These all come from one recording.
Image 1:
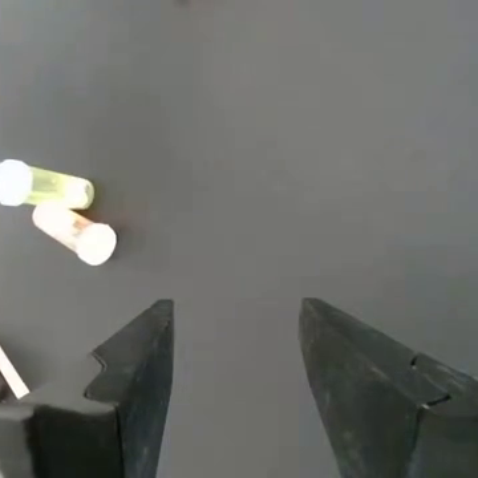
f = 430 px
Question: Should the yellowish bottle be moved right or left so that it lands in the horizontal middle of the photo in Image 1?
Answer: right

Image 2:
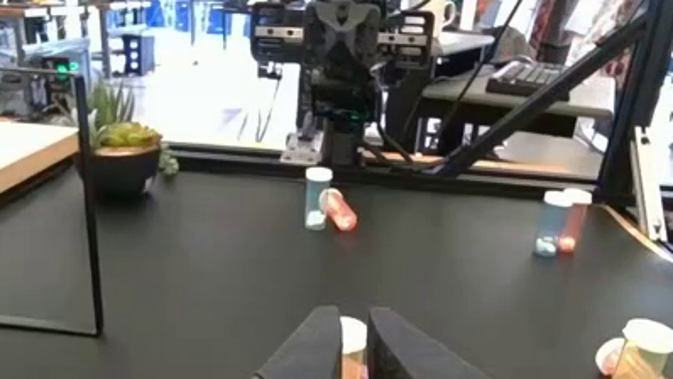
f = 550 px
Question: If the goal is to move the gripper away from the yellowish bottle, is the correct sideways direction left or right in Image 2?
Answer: left

